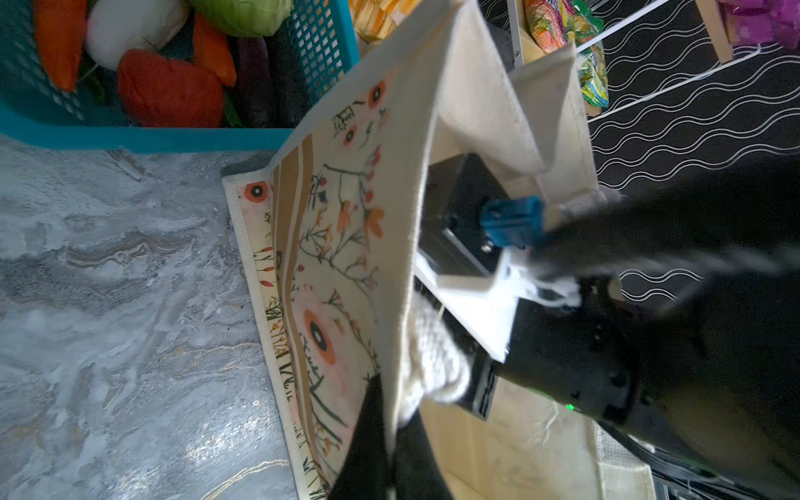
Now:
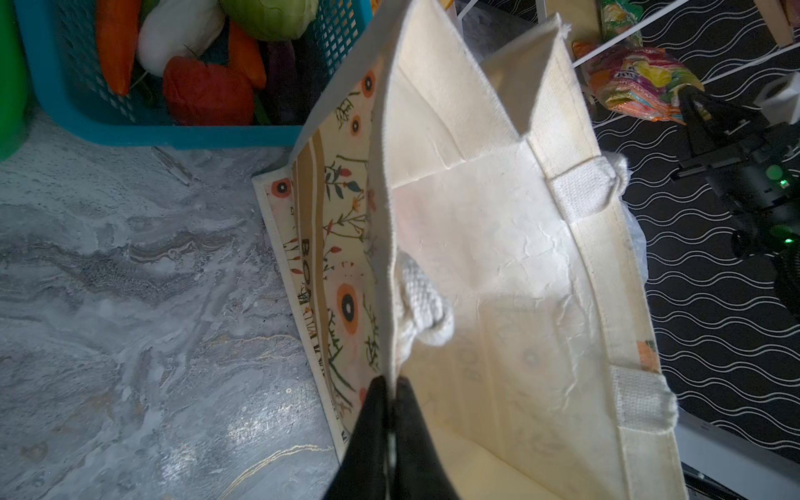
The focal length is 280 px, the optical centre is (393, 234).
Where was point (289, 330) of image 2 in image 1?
[256, 338]
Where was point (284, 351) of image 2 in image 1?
[251, 360]
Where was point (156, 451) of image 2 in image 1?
[98, 481]
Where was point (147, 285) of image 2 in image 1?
[88, 292]
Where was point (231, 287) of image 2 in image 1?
[190, 293]
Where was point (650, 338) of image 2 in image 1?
hidden
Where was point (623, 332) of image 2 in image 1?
hidden
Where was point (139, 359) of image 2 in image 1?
[78, 378]
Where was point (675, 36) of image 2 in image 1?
[632, 49]
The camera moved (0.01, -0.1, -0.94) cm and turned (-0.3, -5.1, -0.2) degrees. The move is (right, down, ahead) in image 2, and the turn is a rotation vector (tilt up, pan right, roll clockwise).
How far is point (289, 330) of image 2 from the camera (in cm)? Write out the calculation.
Match in image 1: (256, 338)
Lens distortion: small
Without the rotation = (256, 338) rotated by (0.3, 5.1, 0.2) degrees = (286, 332)
Parallax in x = 286 - 289 = -3 px, too small to triangulate
Estimated depth ~ 33.1 cm
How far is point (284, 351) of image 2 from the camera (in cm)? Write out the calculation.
Match in image 1: (251, 360)
Lens distortion: small
Without the rotation = (251, 360) rotated by (0.3, 5.1, 0.2) degrees = (281, 353)
Parallax in x = 281 - 284 = -3 px, too small to triangulate
Estimated depth ~ 32.6 cm
